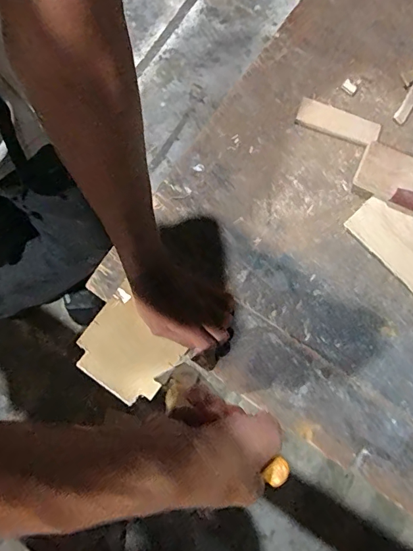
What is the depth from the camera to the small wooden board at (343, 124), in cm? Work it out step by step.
Opposite edges: (298, 108), (378, 138)
True size across the line of sight: about 11.8 cm
Size in the image = sqrt((378 - 298)^2 + (138 - 108)^2) = 85 px
Focal length: about 430 px
Distance = focal length * true size / size in the image = 430 * 11.8 / 85 = 59.7 cm
